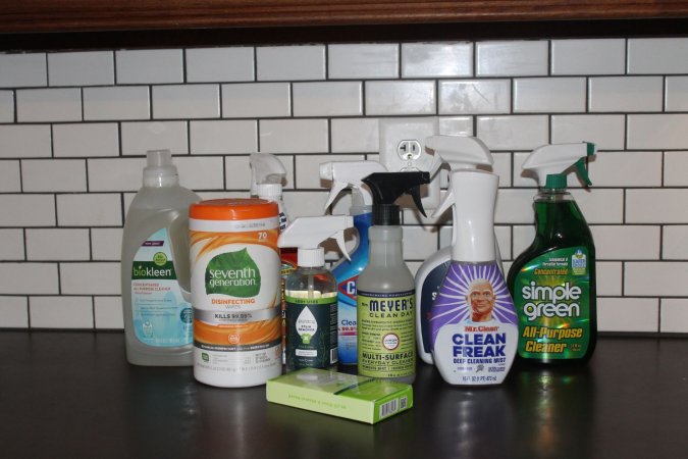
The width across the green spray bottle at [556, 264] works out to 0.10 metres.
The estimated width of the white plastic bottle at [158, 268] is 0.08 metres.
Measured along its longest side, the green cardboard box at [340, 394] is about 0.16 metres.
